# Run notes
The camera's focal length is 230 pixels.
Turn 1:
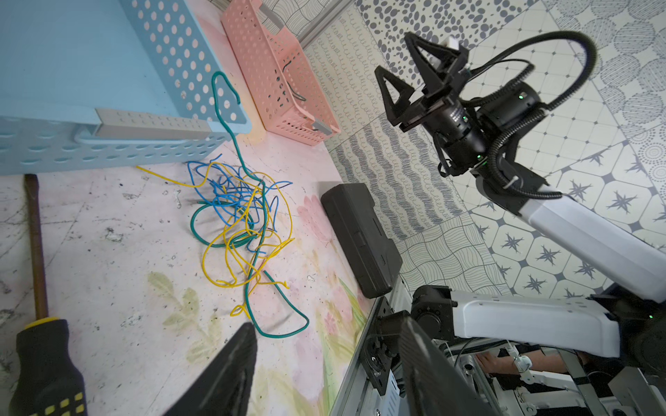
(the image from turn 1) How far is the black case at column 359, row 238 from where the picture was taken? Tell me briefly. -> About 47.9 centimeters.
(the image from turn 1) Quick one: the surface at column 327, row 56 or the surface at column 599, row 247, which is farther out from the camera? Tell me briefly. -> Probably the surface at column 327, row 56.
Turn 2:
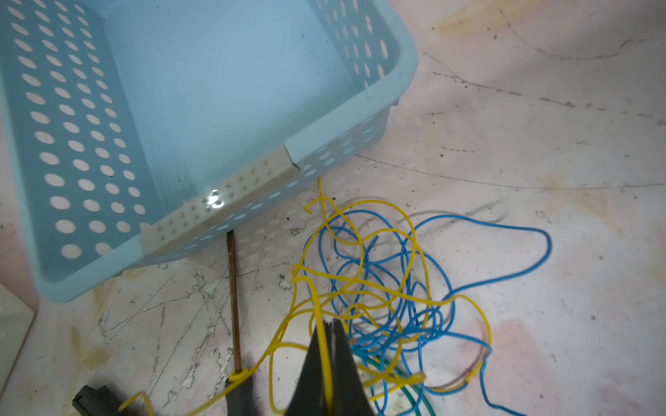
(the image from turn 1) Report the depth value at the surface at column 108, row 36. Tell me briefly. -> 25.5 centimeters.
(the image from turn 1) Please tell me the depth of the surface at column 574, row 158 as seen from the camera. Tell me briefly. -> Its depth is about 55.0 centimeters.
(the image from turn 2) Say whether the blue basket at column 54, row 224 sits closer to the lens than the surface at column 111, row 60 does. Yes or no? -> yes
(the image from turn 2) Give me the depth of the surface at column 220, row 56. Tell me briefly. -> Around 21.0 centimeters.
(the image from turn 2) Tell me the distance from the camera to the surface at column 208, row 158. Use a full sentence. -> The camera is 20.0 centimeters from the surface at column 208, row 158.
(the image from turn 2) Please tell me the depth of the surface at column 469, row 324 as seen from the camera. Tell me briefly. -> 15.1 centimeters from the camera.
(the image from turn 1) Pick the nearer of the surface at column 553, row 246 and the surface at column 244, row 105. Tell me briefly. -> That's the surface at column 244, row 105.
